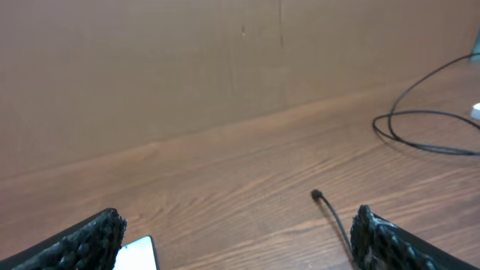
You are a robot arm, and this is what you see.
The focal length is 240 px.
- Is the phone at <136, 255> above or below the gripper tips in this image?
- Below.
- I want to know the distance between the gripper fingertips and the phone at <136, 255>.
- 32.0 cm.
